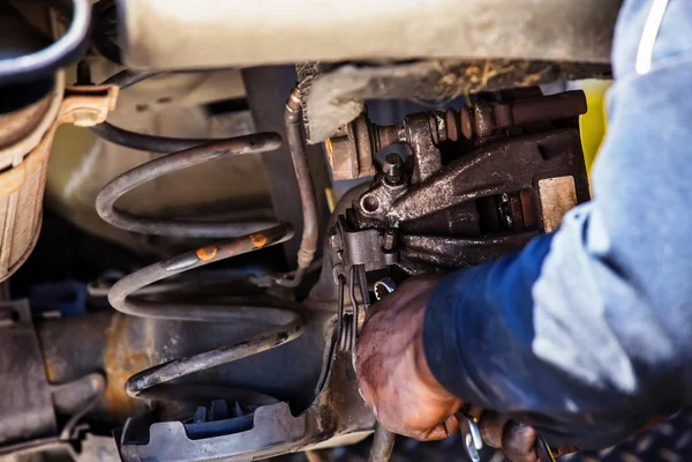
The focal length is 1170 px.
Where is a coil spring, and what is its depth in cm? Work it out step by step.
Location: (196, 256)
Opposite edges: (138, 74), (224, 363)
Apparent span = sqrt((224 - 138)^2 + (363 - 74)^2) = 302 px
Physical span ≈ 21.0 cm
Depth = focal length * physical span / apparent span = 1170 * 21.0 / 302 = 81.4 cm
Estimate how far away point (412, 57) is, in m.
0.597
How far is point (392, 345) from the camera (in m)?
0.699
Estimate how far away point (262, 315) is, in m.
0.870
